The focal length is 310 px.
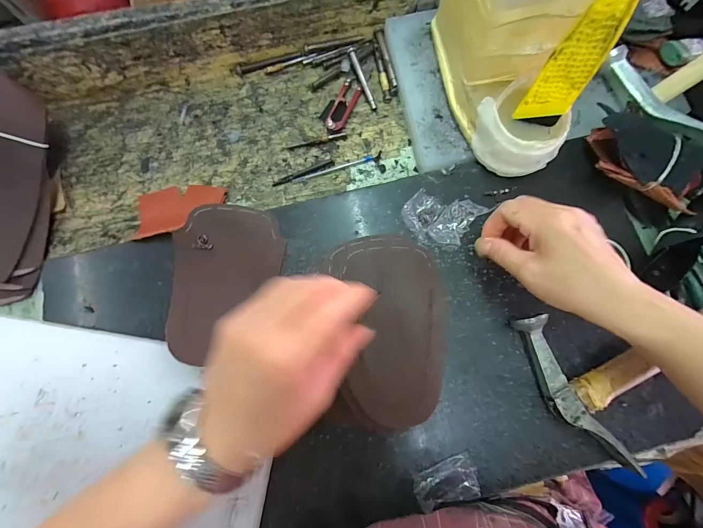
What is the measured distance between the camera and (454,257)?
1.036 ft

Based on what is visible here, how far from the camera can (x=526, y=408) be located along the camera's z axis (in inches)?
11.24

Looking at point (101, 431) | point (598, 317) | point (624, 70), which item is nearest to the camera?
point (598, 317)

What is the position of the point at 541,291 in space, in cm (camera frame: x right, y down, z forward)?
(14.0, 2.0, 23.2)

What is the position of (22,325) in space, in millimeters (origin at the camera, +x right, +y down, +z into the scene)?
(-298, 56, 285)

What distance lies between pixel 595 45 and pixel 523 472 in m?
0.356

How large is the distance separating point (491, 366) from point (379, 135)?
282 millimetres

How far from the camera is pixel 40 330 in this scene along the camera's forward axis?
0.287 meters

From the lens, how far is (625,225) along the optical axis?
0.323 meters

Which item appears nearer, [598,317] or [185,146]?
[598,317]

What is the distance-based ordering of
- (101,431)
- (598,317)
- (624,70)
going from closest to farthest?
1. (598,317)
2. (101,431)
3. (624,70)

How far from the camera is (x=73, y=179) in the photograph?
37.8 centimetres

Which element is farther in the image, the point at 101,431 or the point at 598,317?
the point at 101,431

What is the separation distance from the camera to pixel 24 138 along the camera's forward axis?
327 millimetres

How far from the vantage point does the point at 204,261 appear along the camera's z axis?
315 mm

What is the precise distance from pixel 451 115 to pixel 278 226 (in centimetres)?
22.6

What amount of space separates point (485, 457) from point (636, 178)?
296mm

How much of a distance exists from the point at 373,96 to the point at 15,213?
42.4 cm

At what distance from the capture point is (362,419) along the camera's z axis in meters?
0.280

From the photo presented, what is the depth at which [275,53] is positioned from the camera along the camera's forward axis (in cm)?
39.7

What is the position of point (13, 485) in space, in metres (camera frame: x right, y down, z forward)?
(-0.273, 0.179, 0.254)

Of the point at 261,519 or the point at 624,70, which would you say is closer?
the point at 261,519

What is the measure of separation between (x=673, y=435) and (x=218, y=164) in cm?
52.8
